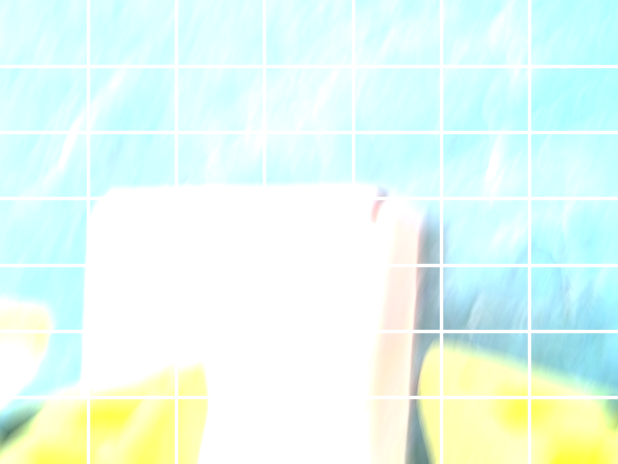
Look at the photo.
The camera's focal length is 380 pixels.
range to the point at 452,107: 14.2 cm
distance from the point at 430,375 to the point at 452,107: 10.0 cm
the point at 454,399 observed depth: 7.4 cm
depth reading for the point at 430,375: 8.7 cm
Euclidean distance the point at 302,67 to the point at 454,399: 15.5 cm
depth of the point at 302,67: 17.8 cm
